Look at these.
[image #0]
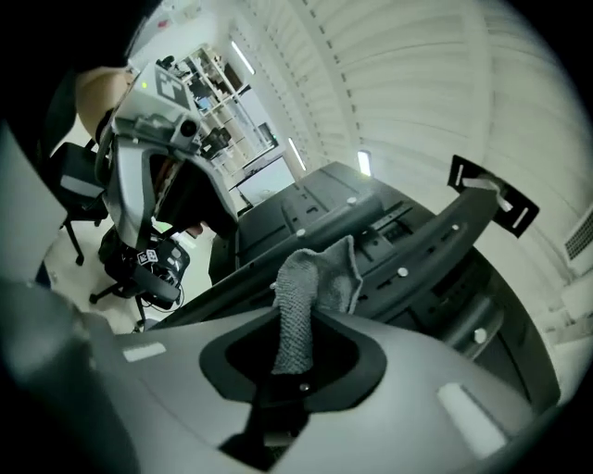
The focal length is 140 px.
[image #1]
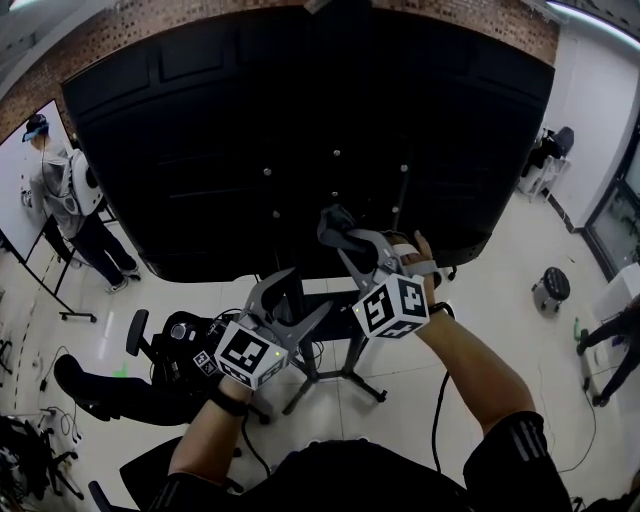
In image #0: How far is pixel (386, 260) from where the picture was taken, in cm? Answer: 17.5
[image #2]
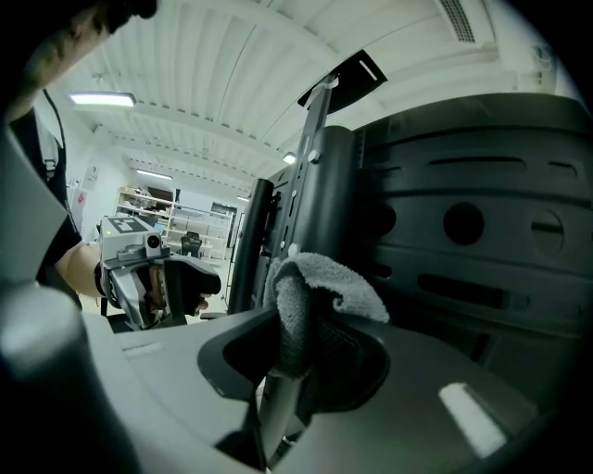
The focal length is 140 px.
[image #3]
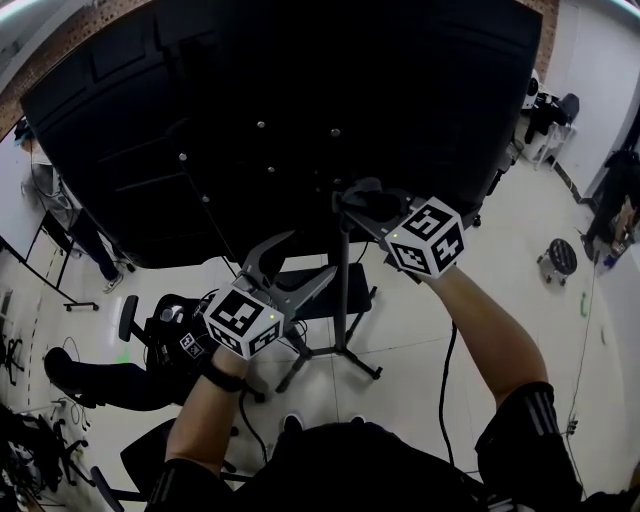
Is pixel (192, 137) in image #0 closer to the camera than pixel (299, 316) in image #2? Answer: Nope.
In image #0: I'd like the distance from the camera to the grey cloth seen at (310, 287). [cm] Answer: 10.8
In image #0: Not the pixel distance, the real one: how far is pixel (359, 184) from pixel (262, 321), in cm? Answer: 49.9
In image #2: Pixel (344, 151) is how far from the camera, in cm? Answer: 11.3
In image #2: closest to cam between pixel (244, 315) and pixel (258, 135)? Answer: pixel (244, 315)
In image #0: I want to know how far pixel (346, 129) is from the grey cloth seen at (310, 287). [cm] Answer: 246.7
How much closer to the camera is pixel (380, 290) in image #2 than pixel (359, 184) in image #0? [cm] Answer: 33.9
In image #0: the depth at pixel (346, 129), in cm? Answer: 174.6
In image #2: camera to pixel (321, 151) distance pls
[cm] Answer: 11.6
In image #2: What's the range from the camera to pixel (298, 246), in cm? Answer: 12.2
